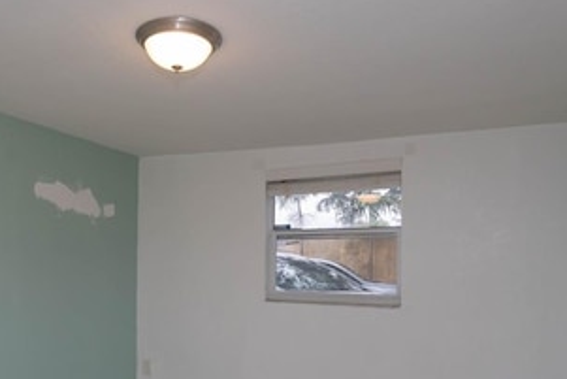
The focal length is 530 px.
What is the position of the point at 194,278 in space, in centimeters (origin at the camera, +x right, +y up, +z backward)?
(-70, -70, -406)

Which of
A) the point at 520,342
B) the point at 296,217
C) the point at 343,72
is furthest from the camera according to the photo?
the point at 296,217

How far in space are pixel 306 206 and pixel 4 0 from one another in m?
2.54

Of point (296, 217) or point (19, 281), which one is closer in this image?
point (19, 281)

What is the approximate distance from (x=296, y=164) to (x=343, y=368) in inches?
57.0

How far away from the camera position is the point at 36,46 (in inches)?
85.8

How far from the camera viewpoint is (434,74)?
106 inches

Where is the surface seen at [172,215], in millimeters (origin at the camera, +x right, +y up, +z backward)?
(-898, -214, -4179)

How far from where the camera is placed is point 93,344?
11.9 ft

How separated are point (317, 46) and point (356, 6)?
0.32m

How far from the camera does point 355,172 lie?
3.80 meters

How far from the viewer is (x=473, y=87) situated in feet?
9.43

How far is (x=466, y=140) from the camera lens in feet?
11.8

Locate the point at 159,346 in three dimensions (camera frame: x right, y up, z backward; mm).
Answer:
(-1001, -1263, -4064)

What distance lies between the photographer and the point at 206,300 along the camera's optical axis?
4.00 m

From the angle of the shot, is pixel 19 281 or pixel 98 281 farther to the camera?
pixel 98 281

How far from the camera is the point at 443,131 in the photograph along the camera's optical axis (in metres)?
3.61

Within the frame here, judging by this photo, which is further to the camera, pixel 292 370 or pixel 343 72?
pixel 292 370

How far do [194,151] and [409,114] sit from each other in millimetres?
1621

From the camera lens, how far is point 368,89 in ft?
9.35

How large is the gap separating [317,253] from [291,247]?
20 centimetres

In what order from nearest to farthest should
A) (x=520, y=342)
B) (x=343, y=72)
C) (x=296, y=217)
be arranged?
(x=343, y=72)
(x=520, y=342)
(x=296, y=217)

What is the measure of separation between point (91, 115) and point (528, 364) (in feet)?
9.71
